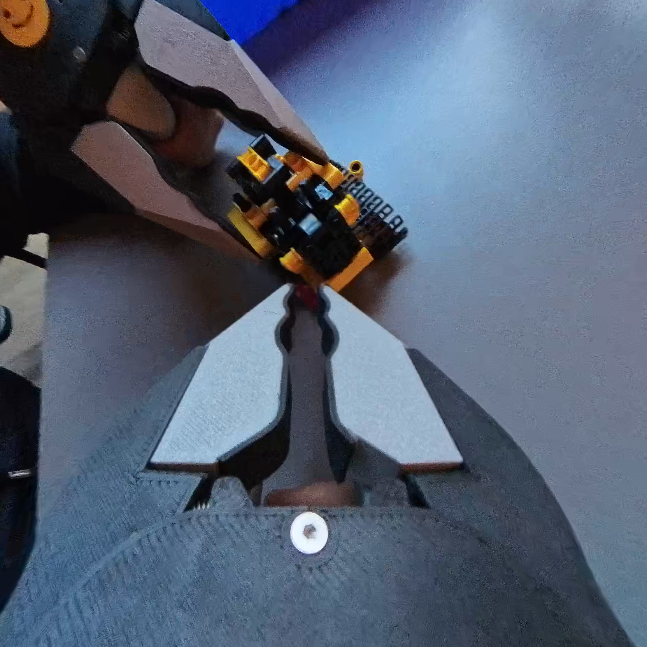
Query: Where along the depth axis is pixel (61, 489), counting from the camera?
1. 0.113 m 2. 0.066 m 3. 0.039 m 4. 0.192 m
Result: 4. 0.192 m
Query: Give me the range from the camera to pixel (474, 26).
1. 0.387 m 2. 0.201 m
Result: 2. 0.201 m
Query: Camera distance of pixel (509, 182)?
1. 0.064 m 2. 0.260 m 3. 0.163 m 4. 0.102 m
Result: 3. 0.163 m
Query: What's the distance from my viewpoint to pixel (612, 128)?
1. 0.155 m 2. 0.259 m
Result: 1. 0.155 m
